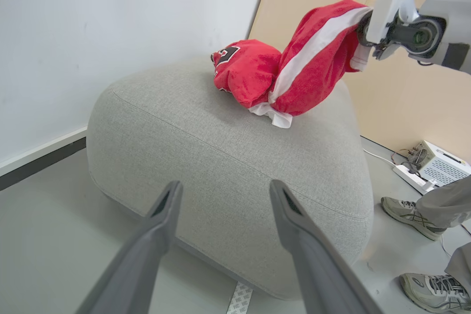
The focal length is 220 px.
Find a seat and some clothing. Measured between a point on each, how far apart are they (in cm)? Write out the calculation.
Seat: at (225, 146), depth ≈ 34.6 cm
Clothing: at (314, 62), depth ≈ 31.5 cm
Offset in the image plane ≈ 17.8 cm
Depth offset = 34.6 - 31.5 = 3.1 cm
Total distance = √(offset in the image plane² + depth offset²) = √(17.8² + 3.1²) = 18.1 cm
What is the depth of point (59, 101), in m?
0.539
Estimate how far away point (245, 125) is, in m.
0.375
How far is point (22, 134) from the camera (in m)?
0.495
